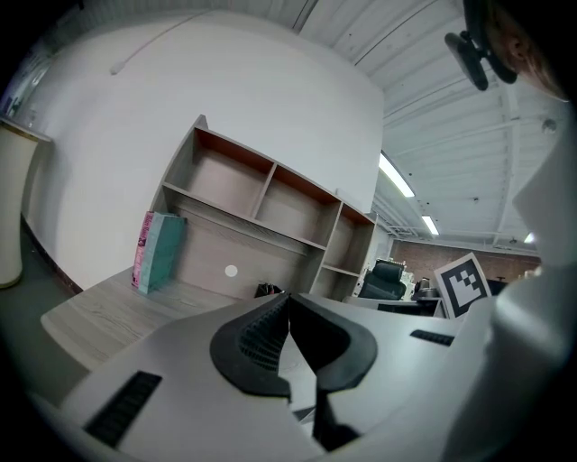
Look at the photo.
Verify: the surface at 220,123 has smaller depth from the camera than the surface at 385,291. Yep
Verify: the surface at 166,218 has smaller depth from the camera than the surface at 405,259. Yep
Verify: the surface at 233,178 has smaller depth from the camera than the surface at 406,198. Yep
